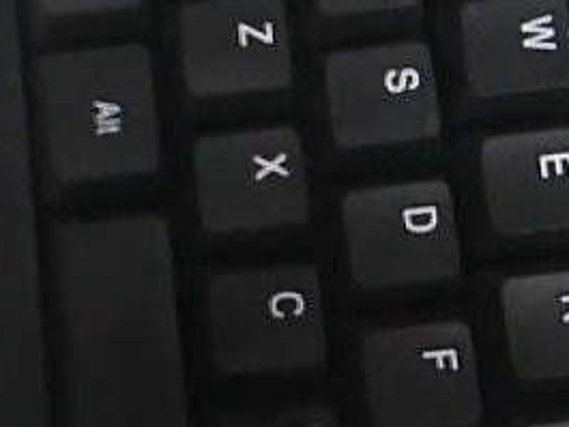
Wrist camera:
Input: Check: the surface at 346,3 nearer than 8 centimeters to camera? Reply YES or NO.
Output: NO
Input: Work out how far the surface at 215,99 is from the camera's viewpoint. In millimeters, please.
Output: 143
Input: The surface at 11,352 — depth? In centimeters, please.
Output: 14.0
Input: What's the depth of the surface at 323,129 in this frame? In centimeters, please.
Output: 14.3
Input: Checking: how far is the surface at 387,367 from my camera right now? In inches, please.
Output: 5.3
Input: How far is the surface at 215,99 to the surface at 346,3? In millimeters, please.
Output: 22
